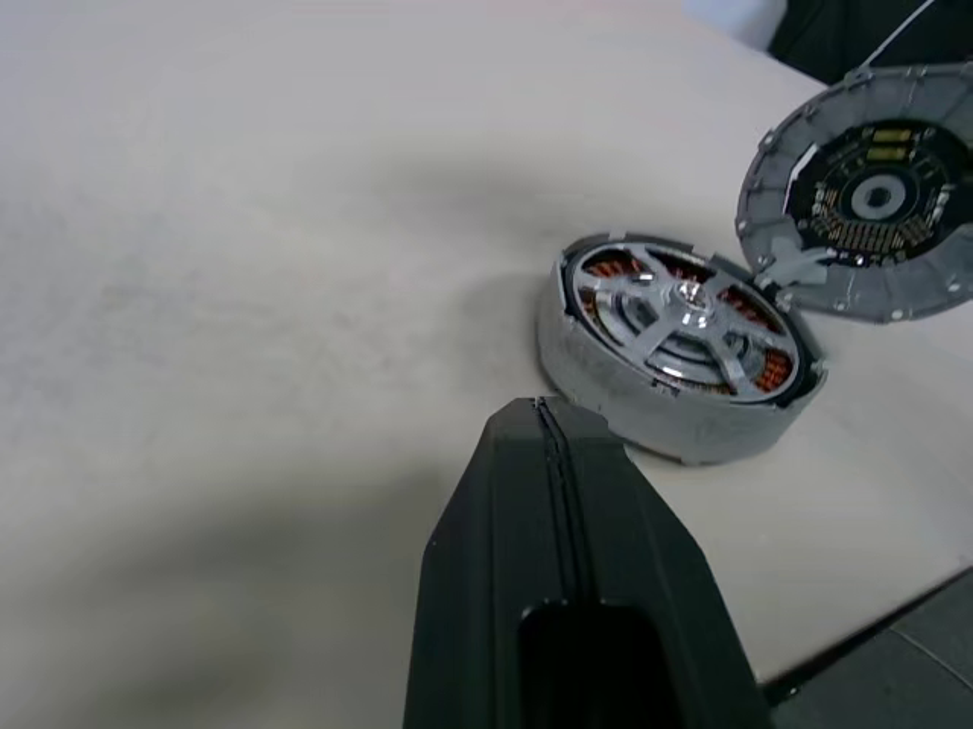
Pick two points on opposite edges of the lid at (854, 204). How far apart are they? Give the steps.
Actual span ≈ 7.5 cm
Endpoints: (854, 72), (854, 318)
Apparent span = 318 − 72 = 246 px
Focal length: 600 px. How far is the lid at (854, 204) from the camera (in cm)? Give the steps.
Distance = focal length × actual span / apparent span = 600 × 7.5 / 246 = 18.3 cm
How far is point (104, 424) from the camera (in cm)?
13.9
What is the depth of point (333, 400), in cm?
16.1
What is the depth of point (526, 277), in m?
0.230
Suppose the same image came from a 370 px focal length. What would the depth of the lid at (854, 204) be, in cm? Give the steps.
Distance = focal length × actual span / apparent span = 370 × 7.5 / 246 = 11.3 cm
